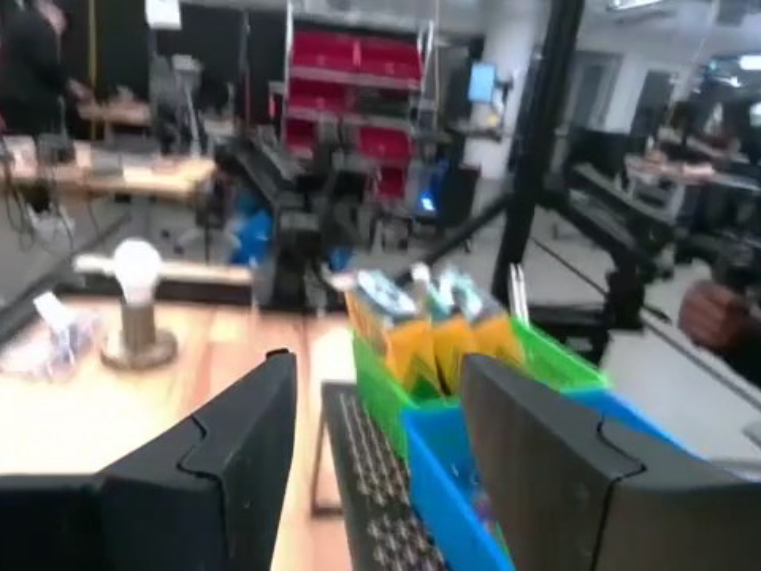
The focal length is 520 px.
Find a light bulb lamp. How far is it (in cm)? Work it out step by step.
Location: (138, 348)
Edges: (139, 240), (139, 370)
Size in pixels = 370 - 240 = 130 px
Actual size ≈ 16.3 cm
Depth = focal length * actual size / size in pixels = 520 * 16.3 / 130 = 65.2 cm
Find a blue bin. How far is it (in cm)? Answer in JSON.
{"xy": [452, 521], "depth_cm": 24.7}
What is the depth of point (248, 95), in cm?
401.2
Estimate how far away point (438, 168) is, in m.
4.143
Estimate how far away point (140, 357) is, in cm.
64.9
